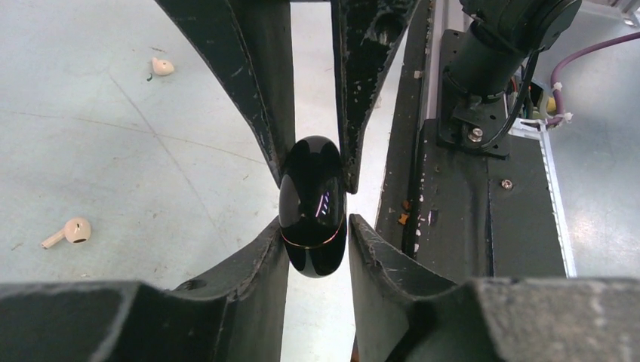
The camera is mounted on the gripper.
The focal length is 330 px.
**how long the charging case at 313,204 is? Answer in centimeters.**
The maximum extent of the charging case at 313,204 is roughly 5.5 cm.

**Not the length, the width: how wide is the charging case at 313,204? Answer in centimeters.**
Measured across, the charging case at 313,204 comes to 2.4 cm.

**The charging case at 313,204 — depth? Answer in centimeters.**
From where the picture was taken, the charging case at 313,204 is about 11.2 cm away.

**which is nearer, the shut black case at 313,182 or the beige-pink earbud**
The shut black case at 313,182 and the beige-pink earbud differ in depth, and the closer of them is the shut black case.

